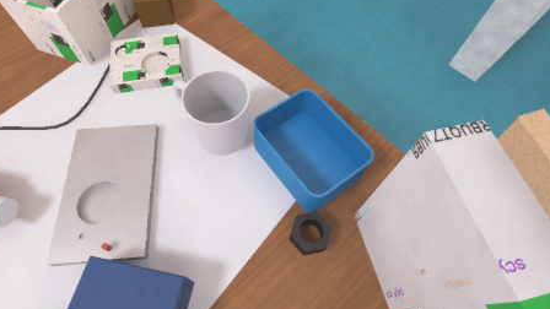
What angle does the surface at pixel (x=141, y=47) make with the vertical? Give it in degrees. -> 90°
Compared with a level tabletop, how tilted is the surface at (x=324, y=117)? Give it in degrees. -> 90°
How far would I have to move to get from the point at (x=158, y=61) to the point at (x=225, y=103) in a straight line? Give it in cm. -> 13cm
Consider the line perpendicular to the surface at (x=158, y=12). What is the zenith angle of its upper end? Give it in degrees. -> 90°
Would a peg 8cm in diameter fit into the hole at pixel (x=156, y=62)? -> no
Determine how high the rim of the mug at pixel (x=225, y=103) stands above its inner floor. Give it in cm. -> 7cm
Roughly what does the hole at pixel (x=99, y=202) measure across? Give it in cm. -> 5cm
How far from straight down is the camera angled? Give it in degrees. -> 27°
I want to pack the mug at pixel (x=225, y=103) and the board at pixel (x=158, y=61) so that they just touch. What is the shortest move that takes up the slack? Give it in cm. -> 5cm
